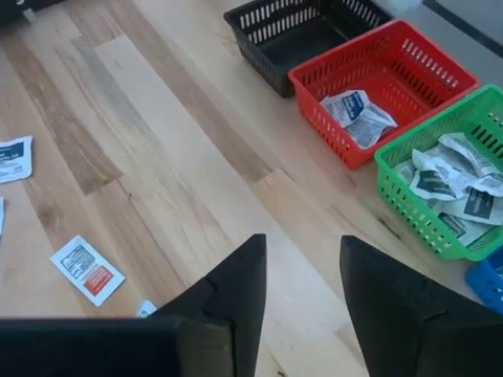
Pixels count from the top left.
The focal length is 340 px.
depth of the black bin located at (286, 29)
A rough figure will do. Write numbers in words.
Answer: forty-two centimetres
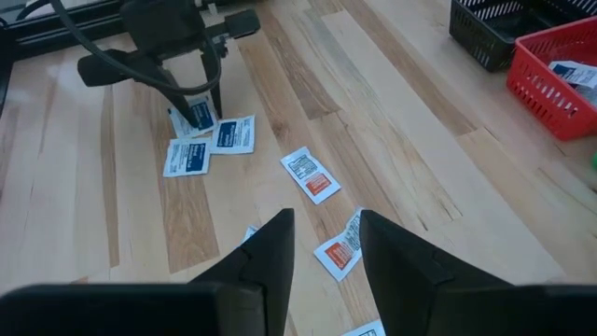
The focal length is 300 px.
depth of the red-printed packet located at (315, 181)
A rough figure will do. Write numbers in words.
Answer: thirty centimetres
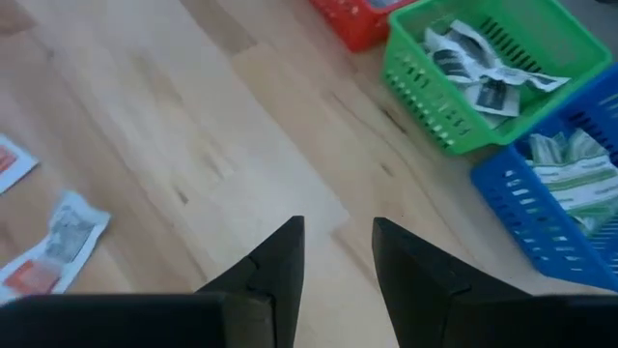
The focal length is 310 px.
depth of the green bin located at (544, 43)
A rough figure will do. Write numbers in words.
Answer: twenty-seven centimetres
